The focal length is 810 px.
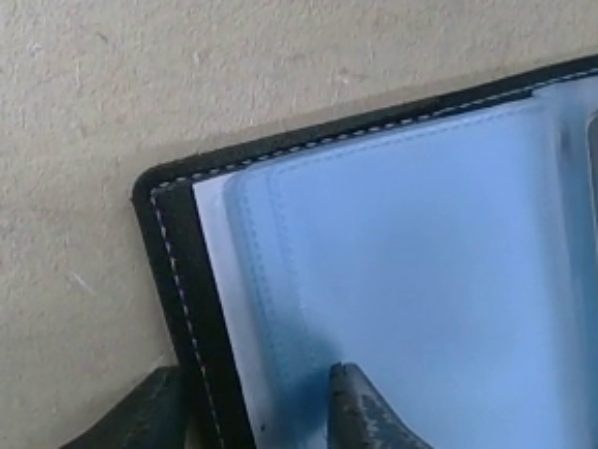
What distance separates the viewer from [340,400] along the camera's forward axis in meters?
0.125

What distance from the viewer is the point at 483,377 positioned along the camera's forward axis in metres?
0.159

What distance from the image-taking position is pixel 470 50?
15.5cm

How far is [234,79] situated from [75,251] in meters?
0.041

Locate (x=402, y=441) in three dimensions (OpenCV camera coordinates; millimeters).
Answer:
(13, 28, 102)

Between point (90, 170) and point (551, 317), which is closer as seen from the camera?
point (90, 170)

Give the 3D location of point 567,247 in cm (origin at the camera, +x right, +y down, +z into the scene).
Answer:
(5.3, 0.5, 15.9)

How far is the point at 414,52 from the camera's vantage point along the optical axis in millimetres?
152

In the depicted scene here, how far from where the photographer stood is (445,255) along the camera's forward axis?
6.02 inches

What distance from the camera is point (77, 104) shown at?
0.452 feet

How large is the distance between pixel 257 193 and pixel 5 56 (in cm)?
4.8

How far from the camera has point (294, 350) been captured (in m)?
0.148

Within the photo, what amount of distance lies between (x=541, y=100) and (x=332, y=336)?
0.197 feet

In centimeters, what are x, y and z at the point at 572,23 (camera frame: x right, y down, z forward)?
(5.4, -3.9, 15.9)

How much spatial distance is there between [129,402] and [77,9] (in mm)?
65

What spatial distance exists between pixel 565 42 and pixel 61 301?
108 millimetres

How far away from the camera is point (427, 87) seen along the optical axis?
0.154 meters

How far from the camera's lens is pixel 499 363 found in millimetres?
159

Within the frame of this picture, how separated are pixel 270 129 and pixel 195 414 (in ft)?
0.178

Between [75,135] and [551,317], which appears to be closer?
[75,135]
